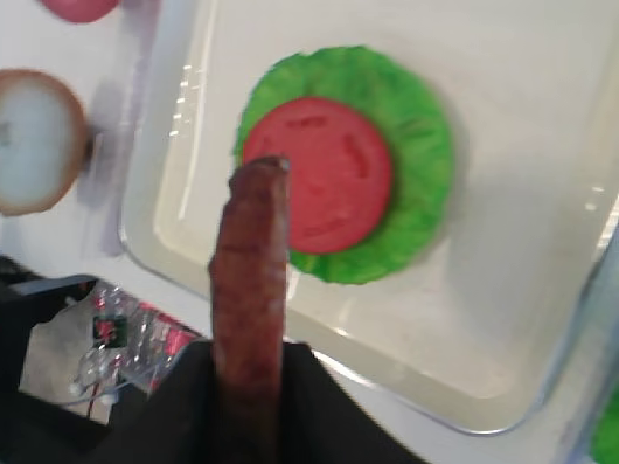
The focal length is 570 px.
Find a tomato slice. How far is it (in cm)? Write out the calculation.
Location: (336, 152)
Opposite edges: (287, 102), (362, 238)
Span in the image = √((362 - 287)² + (238 - 102)²) = 155 px
Real span ≈ 8.0 cm
Depth = focal length · real span / span in the image = 570 · 8.0 / 155 = 29.4 cm
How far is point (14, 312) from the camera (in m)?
0.472
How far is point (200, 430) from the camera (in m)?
0.091
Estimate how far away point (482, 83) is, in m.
0.274
